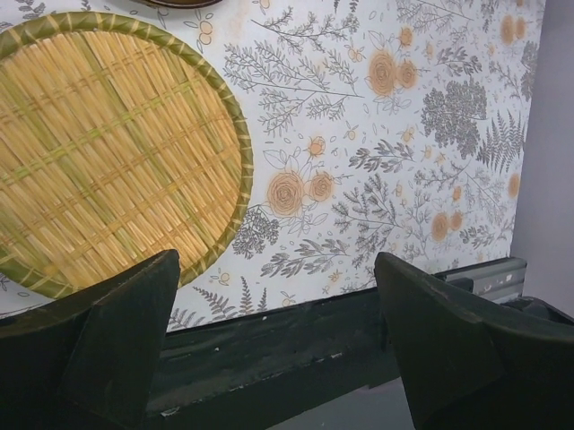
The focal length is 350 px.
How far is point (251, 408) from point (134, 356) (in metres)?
0.264

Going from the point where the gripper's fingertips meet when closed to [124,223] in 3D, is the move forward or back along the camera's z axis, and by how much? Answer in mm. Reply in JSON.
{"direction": "forward", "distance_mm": 83}

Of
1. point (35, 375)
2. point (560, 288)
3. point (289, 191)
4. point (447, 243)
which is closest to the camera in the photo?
point (35, 375)

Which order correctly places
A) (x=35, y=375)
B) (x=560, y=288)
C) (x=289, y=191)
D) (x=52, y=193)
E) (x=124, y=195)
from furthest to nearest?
1. (x=560, y=288)
2. (x=289, y=191)
3. (x=124, y=195)
4. (x=52, y=193)
5. (x=35, y=375)

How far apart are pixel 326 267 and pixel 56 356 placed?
0.307m

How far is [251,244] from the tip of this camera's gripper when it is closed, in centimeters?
15.7

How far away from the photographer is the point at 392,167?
395 mm

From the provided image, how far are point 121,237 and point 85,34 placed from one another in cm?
12.3

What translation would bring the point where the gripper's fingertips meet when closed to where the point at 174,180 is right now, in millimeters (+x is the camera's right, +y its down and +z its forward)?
(-73, -45, 98)

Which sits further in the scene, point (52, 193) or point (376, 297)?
point (376, 297)

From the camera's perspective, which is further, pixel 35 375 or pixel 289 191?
pixel 289 191

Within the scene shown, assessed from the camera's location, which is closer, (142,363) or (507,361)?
(507,361)

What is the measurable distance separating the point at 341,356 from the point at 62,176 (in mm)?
325

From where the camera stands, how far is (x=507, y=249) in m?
0.599

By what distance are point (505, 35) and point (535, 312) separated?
384mm

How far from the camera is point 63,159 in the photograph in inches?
8.18

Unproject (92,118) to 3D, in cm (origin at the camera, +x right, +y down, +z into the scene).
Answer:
(-11.5, -6.1, 21.4)

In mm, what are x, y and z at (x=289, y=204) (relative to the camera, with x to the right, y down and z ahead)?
(8, -12, 321)

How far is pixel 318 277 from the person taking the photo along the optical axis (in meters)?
0.355

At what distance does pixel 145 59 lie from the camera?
0.722ft

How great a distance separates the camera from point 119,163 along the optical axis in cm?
22.8

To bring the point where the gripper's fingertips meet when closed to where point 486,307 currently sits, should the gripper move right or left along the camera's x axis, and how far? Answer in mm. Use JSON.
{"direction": "right", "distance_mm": 53}

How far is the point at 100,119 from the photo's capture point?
0.711ft

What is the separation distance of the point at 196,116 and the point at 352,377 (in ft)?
1.110

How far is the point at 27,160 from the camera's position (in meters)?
0.196

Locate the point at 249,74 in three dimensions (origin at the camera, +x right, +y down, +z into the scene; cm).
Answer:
(-2.4, -11.5, 28.1)

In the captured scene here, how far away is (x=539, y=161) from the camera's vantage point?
60.2 cm
